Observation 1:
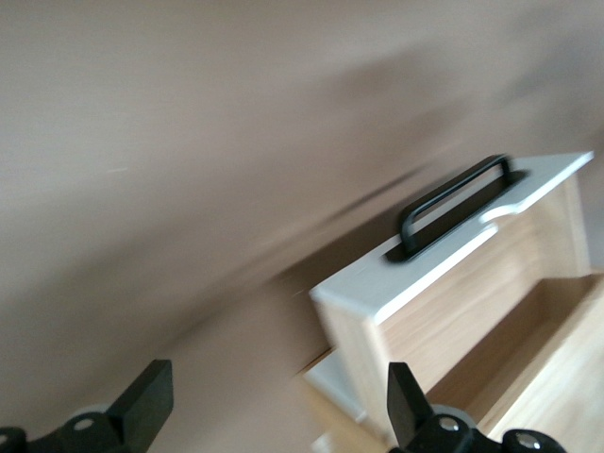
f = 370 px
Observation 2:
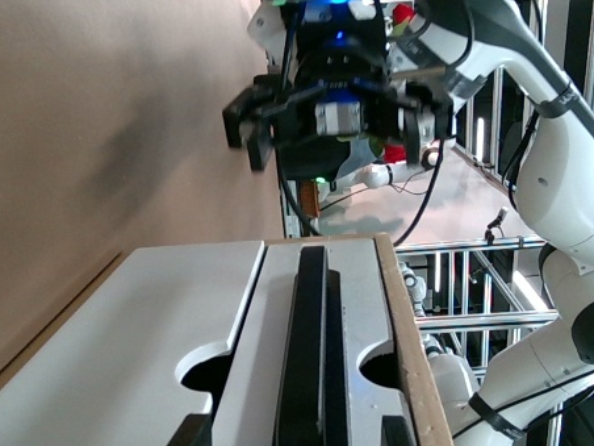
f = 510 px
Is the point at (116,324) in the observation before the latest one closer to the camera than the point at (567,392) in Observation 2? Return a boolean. true
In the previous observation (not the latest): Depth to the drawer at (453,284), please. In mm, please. 406 mm
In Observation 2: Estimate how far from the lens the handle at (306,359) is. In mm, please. 181 mm
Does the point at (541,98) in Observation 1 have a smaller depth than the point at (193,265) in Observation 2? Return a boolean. false
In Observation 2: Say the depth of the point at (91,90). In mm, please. 374 mm
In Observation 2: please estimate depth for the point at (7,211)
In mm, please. 271 mm
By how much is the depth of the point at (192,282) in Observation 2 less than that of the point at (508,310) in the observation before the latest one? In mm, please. 122 mm
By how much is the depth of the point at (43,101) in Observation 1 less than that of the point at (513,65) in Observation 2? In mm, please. 225 mm
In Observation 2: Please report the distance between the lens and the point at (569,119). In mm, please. 526 mm
